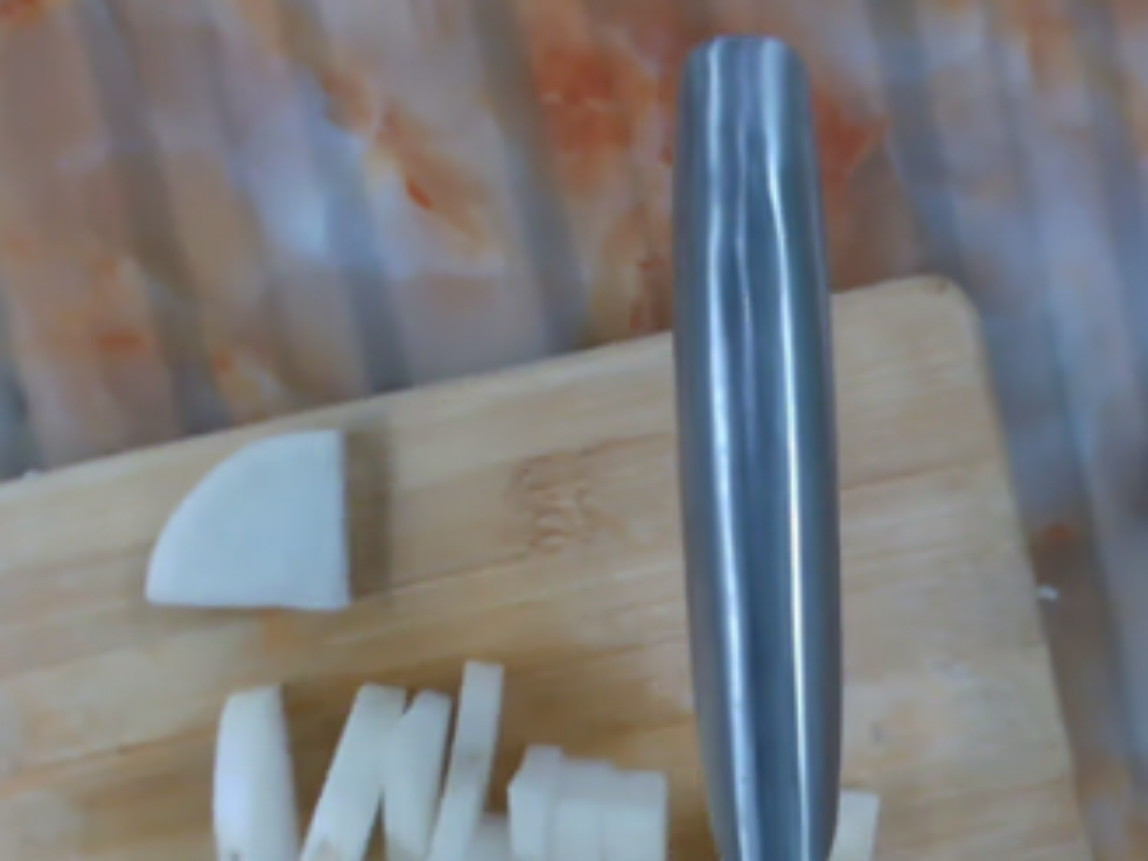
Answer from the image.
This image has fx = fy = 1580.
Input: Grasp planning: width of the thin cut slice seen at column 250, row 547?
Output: 3.4 cm
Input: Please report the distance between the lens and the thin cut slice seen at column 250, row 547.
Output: 31.6 cm
